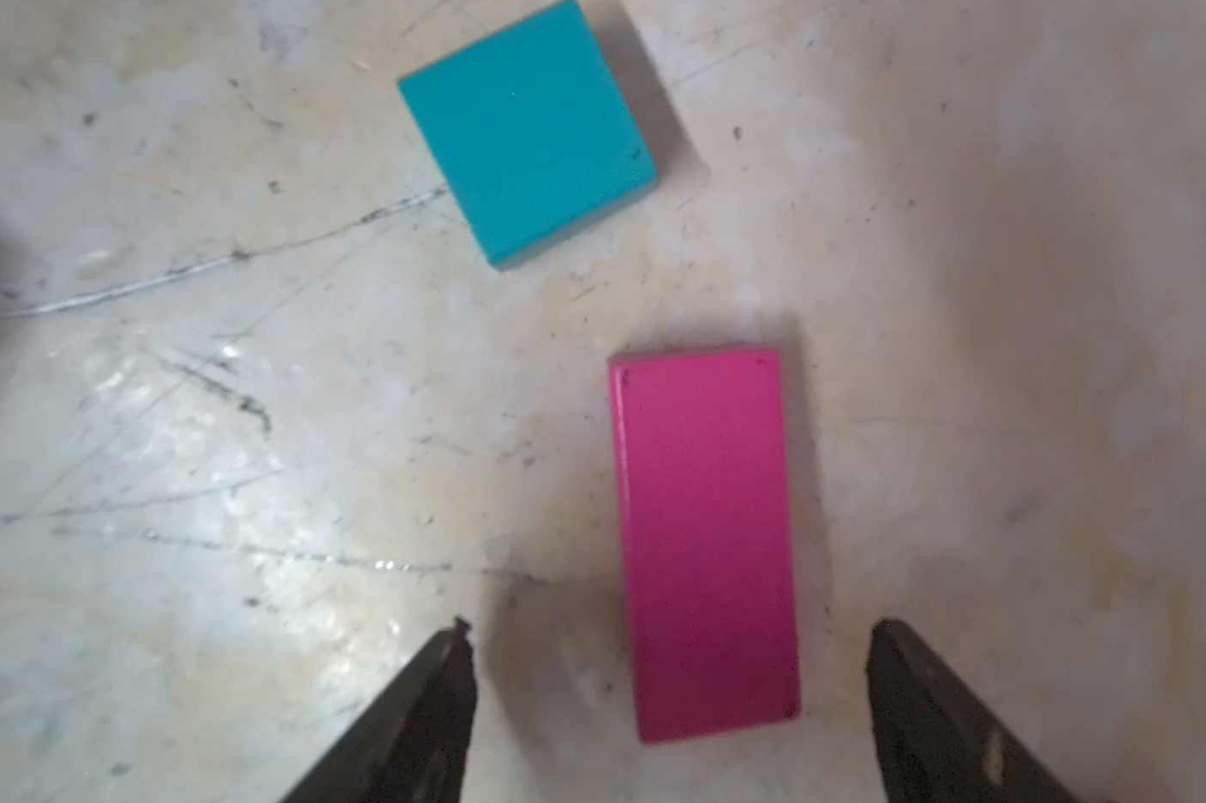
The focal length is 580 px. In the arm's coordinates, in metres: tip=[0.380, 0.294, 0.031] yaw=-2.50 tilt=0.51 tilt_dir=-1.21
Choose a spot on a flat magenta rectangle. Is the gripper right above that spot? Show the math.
Flat magenta rectangle: at (706, 542)
Going straight down, the gripper lands at: (664, 676)
Error right in the picture ≈ 0.006 m
Error up in the picture ≈ 0.021 m
Picture right, in the arm's axes = (cos(yaw), sin(yaw)) = (cos(-2.50), sin(-2.50)) = (-0.801, -0.598)
Picture up, in the arm's axes = (-sin(yaw), cos(yaw)) = (0.598, -0.801)
Move = error right · picture right + error up · picture up = 0.006 · (-0.801, -0.598) + 0.021 · (0.598, -0.801) = (0.008, -0.020) m
Goal = tip + move = (0.380, 0.294) + (0.008, -0.020) = (0.388, 0.274) m
Length of the move = √(0.008² + (-0.020)²) = 0.022 m
Lined up (within 0.02 m)? 0.022 ≥ 0.02, so no
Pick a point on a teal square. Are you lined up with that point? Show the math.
Teal square: at (527, 130)
Going straight down, the gripper lands at: (664, 676)
Error right in the picture ≈ -0.023 m
Error up in the picture ≈ 0.082 m
Picture right, in the arm's axes = (cos(yaw), sin(yaw)) = (cos(-2.50), sin(-2.50)) = (-0.801, -0.598)
Picture up, in the arm's axes = (-sin(yaw), cos(yaw)) = (0.598, -0.801)
Move = error right · picture right + error up · picture up = -0.023 · (-0.801, -0.598) + 0.082 · (0.598, -0.801) = (0.067, -0.052) m
Goal = tip + move = (0.380, 0.294) + (0.067, -0.052) = (0.447, 0.242) m
Length of the move = √(0.067² + (-0.052)²) = 0.085 m
Lined up (within 0.02 m)? 0.085 ≥ 0.02, so no
